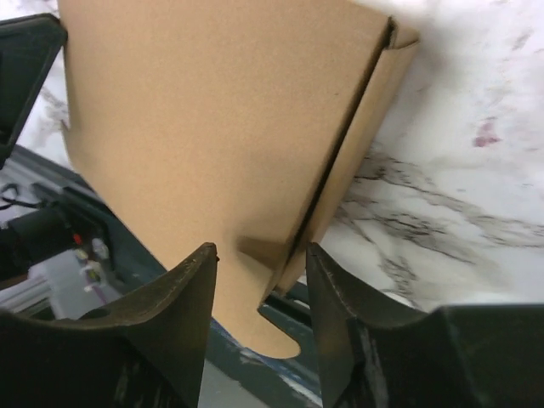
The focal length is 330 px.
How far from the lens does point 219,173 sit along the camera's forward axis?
0.15 m

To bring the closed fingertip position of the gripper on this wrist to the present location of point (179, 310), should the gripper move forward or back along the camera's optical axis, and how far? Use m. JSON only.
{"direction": "back", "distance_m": 0.058}

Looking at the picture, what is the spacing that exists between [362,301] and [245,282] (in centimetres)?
9.2

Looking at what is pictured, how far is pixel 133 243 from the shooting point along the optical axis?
0.36 m

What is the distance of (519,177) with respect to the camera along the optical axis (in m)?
0.12

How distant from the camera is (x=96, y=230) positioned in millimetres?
385

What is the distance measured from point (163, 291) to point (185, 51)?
0.343 ft

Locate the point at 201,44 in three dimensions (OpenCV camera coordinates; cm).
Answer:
(-3.0, -6.7, 13.7)

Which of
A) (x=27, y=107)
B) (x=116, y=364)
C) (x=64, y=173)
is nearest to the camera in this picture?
(x=116, y=364)

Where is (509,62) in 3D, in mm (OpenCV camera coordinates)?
(76, -46, 107)

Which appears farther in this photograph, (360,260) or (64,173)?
(64,173)

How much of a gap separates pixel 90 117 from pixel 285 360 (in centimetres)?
22.1

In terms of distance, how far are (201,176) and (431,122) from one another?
103 mm

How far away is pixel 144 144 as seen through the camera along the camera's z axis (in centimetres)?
18.1

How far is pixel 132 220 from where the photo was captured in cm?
21.2

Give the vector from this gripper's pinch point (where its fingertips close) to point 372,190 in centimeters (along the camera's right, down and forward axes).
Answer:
(5.2, -2.7, 0.6)

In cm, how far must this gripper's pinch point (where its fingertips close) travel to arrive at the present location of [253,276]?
1.8

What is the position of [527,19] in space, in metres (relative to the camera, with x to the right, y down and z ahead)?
(0.077, -0.056, 0.100)

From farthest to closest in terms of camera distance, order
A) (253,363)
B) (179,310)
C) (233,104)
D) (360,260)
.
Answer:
1. (253,363)
2. (360,260)
3. (233,104)
4. (179,310)

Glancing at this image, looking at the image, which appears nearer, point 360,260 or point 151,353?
point 151,353

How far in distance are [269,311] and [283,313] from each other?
0.01 meters

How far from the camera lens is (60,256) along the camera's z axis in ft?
1.72

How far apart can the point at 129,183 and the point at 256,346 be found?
0.12 meters

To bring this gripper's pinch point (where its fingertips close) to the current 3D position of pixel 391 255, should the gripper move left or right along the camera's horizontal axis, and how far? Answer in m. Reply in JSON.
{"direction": "right", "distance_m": 0.063}

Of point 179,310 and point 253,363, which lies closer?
point 179,310

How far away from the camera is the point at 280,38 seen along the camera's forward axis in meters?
0.12

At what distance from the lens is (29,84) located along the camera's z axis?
0.646 ft
